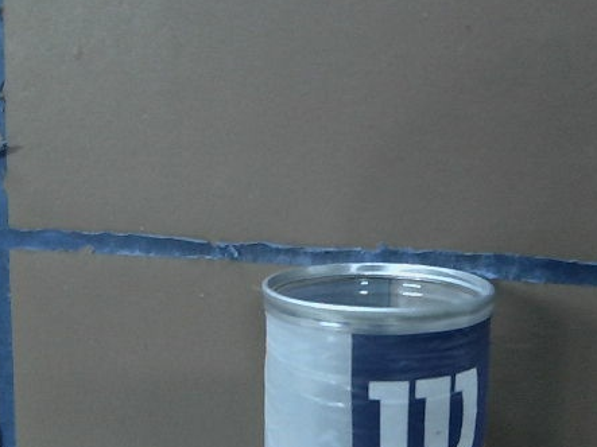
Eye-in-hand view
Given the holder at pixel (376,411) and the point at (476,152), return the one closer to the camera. The holder at pixel (376,411).
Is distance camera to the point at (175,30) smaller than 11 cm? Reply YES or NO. NO.
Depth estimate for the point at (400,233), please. 24.2 cm.
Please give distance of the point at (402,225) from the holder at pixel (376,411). 8.7 cm.
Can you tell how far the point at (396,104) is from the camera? 23.9 cm.
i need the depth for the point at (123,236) 27.1 cm.
